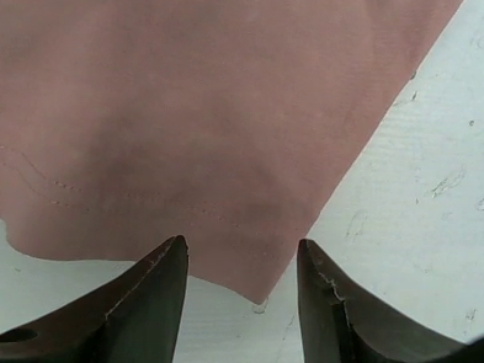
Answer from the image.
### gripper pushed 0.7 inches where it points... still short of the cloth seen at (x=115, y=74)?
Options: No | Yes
Yes

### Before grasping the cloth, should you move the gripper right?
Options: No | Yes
No

